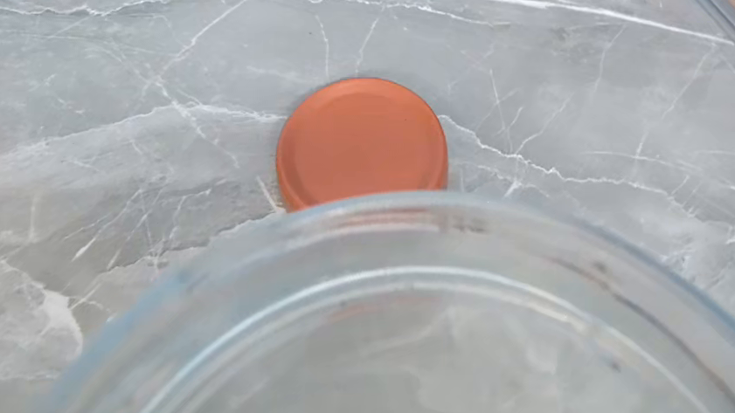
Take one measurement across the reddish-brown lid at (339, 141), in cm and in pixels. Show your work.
True size: about 7.9 cm
Endpoints: (277, 151), (440, 127)
Size in the image = sqrt((440 - 277)^2 + (151 - 127)^2) = 165 px
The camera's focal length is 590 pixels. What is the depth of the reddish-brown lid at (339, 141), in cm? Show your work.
Depth = focal length * true size / size in the image = 590 * 7.9 / 165 = 28.2 cm
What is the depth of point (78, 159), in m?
0.295
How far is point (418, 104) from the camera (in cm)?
29.3
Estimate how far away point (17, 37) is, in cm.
33.4
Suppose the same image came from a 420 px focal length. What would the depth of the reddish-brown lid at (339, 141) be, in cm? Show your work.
Depth = focal length * true size / size in the image = 420 * 7.9 / 165 = 20.1 cm
